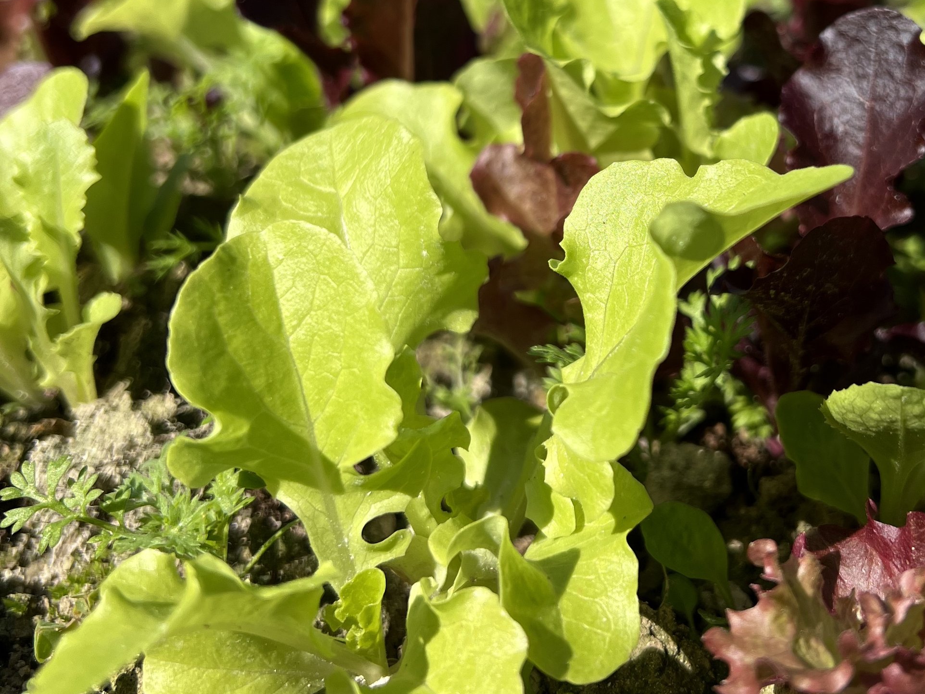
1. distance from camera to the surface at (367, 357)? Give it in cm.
30.4 centimetres
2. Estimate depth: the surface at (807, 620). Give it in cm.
28.7 centimetres
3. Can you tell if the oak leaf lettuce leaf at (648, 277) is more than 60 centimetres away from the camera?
no
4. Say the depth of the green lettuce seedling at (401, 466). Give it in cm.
30.6 centimetres
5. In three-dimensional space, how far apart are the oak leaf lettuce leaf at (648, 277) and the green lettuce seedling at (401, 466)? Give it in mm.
61 millimetres
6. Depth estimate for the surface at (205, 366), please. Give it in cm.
29.4 centimetres
